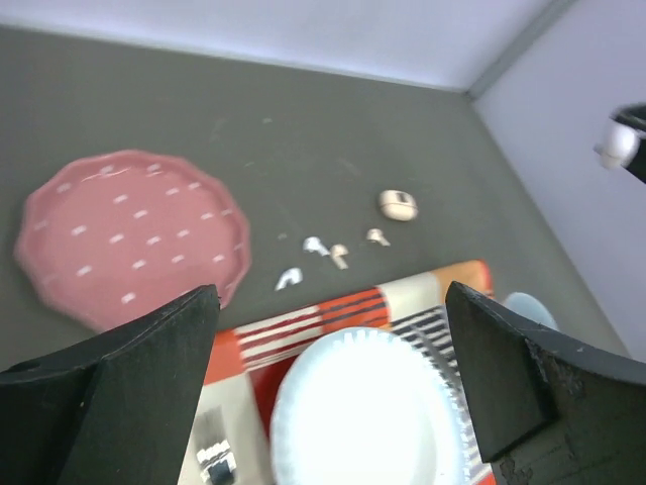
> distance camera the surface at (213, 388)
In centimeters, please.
34.7 centimeters
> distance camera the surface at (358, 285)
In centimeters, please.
48.8 centimeters
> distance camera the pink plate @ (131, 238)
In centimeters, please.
37.5 centimeters
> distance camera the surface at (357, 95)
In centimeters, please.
69.2 centimeters
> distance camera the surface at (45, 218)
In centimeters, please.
34.3 centimeters
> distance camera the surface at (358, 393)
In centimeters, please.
39.9 centimeters
